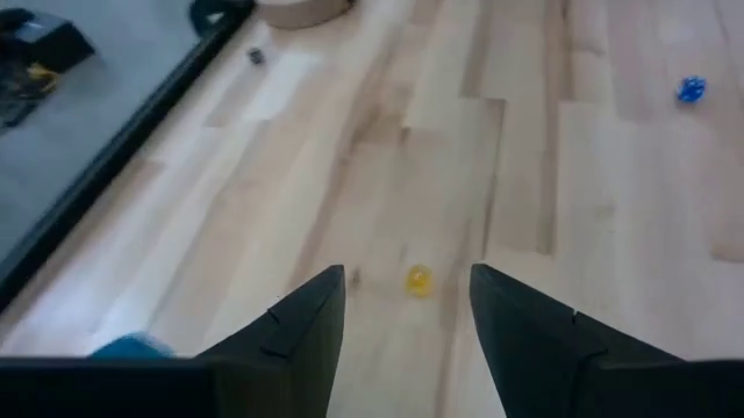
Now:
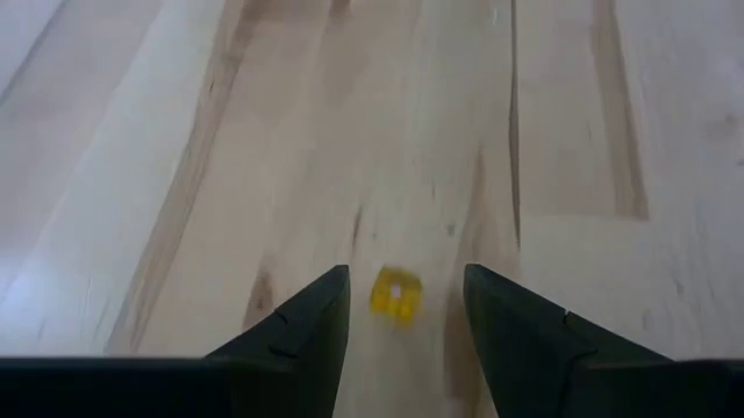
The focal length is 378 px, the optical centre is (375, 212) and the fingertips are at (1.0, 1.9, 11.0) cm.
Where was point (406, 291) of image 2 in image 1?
[424, 276]
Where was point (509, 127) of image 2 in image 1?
[487, 204]
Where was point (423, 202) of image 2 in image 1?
[438, 238]
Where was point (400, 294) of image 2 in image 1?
[421, 277]
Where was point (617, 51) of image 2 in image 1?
[555, 166]
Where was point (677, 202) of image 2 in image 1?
[572, 248]
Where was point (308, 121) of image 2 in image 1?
[383, 196]
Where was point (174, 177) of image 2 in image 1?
[313, 223]
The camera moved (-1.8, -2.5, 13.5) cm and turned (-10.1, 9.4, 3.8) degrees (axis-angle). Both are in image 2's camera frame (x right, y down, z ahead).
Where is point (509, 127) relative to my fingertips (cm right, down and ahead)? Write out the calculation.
In image 1: (487, 204)
Lens distortion: small
Without the rotation = (487, 204) rotated by (10.1, -9.4, -3.8) degrees = (421, 132)
Parallax in x = 421 - 509 = -88 px
Pixels from centre = 421 - 375 = 46 px
Depth = (focal length * move right - pixels from centre * move ahead) / parallax = (378 * (-1.8) - 46 * 13.5) / (-88) = (-680.4 - 621) / (-88) = -1301.4 / (-88) = 14.8 cm
Right of the camera = (x - centre x) * depth / focal length = (509 - 375) * 14.8 / 378 = 5.2 cm
Down from the camera = (y - centre y) * depth / focal length = (127 - 212) * 14.8 / 378 = -3.3 cm
From the fingertips = (right, down, depth) - fingertips = (5.2, -3.3, 14.8) - (1.0, 1.9, 11.0) = (4.2, -5.2, 3.8) cm
If I closed now, would that point be between the fingertips? no
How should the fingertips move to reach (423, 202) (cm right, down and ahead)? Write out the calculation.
In image 1: (438, 238)
Lens distortion: small
Without the rotation = (438, 238) rotated by (10.1, -9.4, -3.8) degrees = (375, 169)
Parallax in x = 375 - 423 = -48 px
Pixels from centre = 375 - 375 = 0 px
Depth = (focal length * move right - pixels from centre * move ahead) / parallax = (378 * (-1.8) - 0 * 13.5) / (-48) = (-680.4 - 0) / (-48) = -680.4 / (-48) = 14.2 cm
Right of the camera = (x - centre x) * depth / focal length = (423 - 375) * 14.2 / 378 = 1.8 cm
Down from the camera = (y - centre y) * depth / focal length = (202 - 212) * 14.2 / 378 = -0.4 cm
From the fingertips = (right, down, depth) - fingertips = (1.8, -0.4, 14.2) - (1.0, 1.9, 11.0) = (0.8, -2.3, 3.2) cm
If I closed now, would that point be between the fingertips? no
